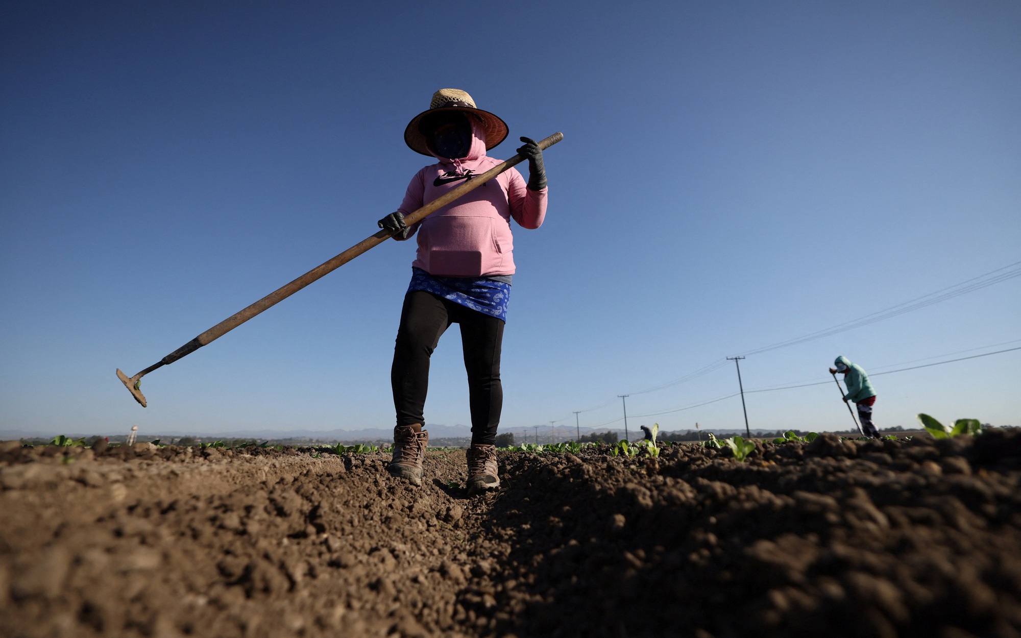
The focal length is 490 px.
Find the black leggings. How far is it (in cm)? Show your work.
Position in the image: (424, 341)
Edges: (410, 292), (492, 443)
Size in pixels = sqrt((492 - 410)^2 + (443 - 292)^2) = 172 px
Physical size ≈ 66.0 cm
Distance from the camera = focal length * physical size / size in pixels = 490 * 66.0 / 172 = 188.0 cm
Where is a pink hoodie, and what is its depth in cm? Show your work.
Position in the image: (470, 215)
Edges: (436, 274), (499, 160)
Size in pixels = sqrt((499 - 436)^2 + (274 - 160)^2) = 130 px
Physical size ≈ 52.7 cm
Distance from the camera = focal length * physical size / size in pixels = 490 * 52.7 / 130 = 198.6 cm
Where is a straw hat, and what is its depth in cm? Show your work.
Position in the image: (454, 105)
Edges: (408, 122), (501, 119)
Size in pixels = sqrt((501 - 408)^2 + (122 - 119)^2) = 93 px
Physical size ≈ 41.2 cm
Distance from the camera = focal length * physical size / size in pixels = 490 * 41.2 / 93 = 217.1 cm
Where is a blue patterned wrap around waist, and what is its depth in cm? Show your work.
Position in the image: (465, 291)
Edges: (411, 277), (506, 301)
Size in pixels = sqrt((506 - 411)^2 + (301 - 277)^2) = 98 px
Physical size ≈ 38.3 cm
Distance from the camera = focal length * physical size / size in pixels = 490 * 38.3 / 98 = 191.5 cm
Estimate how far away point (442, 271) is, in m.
1.901
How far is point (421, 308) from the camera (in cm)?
185.2
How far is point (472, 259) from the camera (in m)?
1.898
